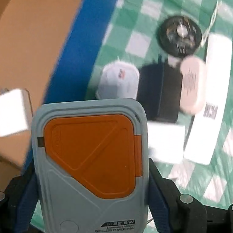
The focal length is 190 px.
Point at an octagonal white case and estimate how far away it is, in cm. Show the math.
Pixel: (119, 79)
Opposite edges: (100, 79), (139, 79)
Apparent size = 139 - 100 = 39 px
Real size ~ 4.9 cm
Distance from the camera = focal length * real size / apparent size = 190 * 4.9 / 39 = 23.9 cm
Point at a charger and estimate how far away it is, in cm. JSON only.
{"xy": [12, 113], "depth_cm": 24.3}
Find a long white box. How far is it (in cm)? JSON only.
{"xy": [212, 102], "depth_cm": 20.8}
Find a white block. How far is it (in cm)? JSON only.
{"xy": [167, 143], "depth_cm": 20.5}
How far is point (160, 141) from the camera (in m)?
0.207
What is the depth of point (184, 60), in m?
0.212
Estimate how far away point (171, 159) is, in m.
0.202
